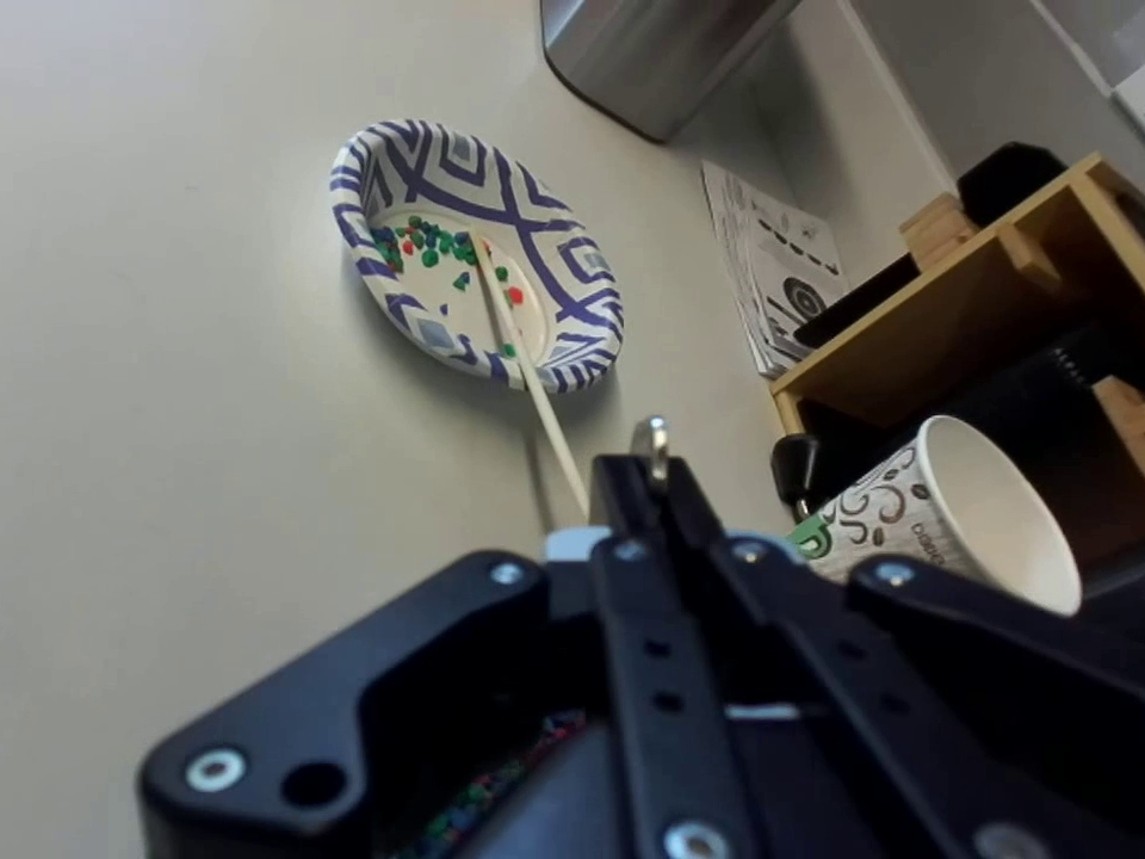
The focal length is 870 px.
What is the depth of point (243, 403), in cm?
30.9
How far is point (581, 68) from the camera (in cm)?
59.1
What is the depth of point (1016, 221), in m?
0.42
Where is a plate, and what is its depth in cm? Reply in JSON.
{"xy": [573, 243], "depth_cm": 42.9}
